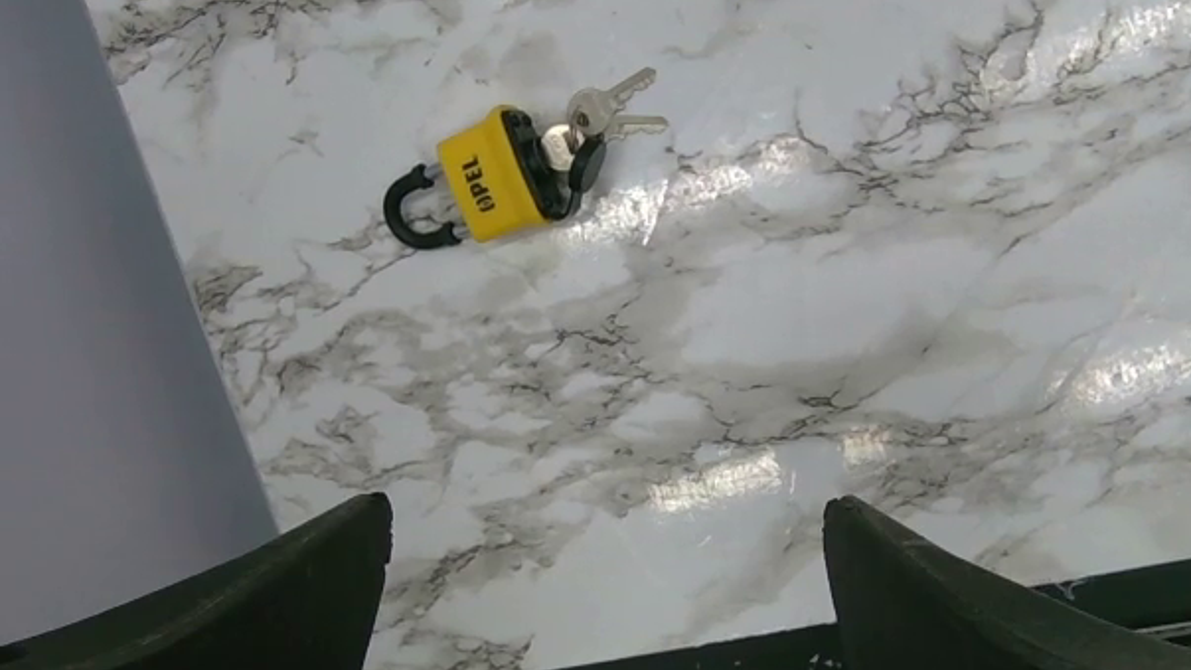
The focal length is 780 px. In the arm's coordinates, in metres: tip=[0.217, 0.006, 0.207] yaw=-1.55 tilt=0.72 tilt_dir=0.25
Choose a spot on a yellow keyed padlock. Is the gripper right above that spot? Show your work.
Yellow keyed padlock: pixel (482, 200)
Going straight down, the gripper lands at: (713, 373)
Error right in the image ≈ -0.091 m
Error up in the image ≈ 0.074 m
Image right, in the arm's axes = (cos(yaw), sin(yaw)) = (cos(-1.55), sin(-1.55)) = (0.021, -1.000)
Image up, in the arm's axes = (-sin(yaw), cos(yaw)) = (1.000, 0.021)
Move = error right × image right + error up × image up = -0.091 × (0.021, -1.000) + 0.074 × (1.000, 0.021) = (0.072, 0.093) m
Target = tip + move = (0.217, 0.006) + (0.072, 0.093) = (0.289, 0.099) m
Length of the move = √(0.072² + 0.093²) = 0.118 m
Lined up (within 0.02 m)? 0.118 ≥ 0.02, so no
